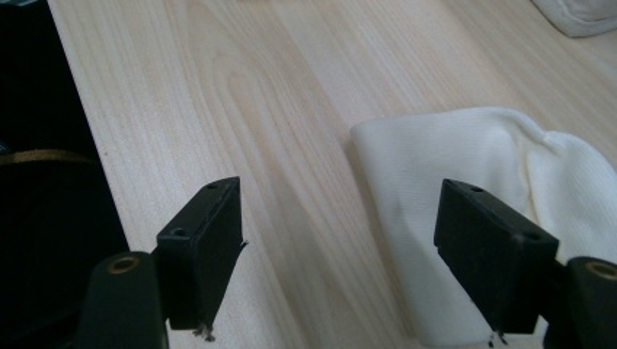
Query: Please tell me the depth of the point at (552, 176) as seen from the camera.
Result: 5.1 inches
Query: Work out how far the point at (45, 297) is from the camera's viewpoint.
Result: 8.4 inches
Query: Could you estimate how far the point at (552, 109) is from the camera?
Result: 5.6 inches
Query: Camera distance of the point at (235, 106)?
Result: 5.9 inches
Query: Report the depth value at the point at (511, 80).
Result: 5.8 inches
